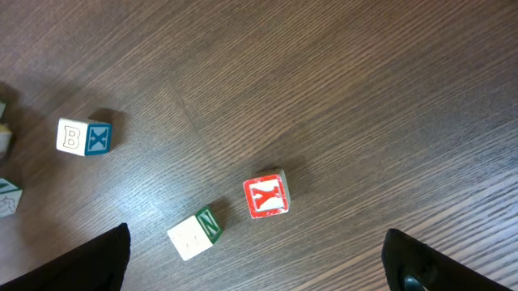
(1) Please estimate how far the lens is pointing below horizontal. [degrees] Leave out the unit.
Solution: 79
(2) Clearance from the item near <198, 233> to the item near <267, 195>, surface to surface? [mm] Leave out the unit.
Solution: 38
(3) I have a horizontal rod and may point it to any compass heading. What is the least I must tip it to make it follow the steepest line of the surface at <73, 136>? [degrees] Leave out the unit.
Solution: 0
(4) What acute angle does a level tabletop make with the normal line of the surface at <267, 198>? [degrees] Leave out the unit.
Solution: 89
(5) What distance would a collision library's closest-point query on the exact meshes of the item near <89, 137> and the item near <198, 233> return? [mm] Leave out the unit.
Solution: 98
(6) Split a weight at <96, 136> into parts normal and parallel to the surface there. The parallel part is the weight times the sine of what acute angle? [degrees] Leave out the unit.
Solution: 89
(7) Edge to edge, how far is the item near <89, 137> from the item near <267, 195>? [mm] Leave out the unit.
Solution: 142
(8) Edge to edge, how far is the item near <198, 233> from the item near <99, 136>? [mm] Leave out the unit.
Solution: 99
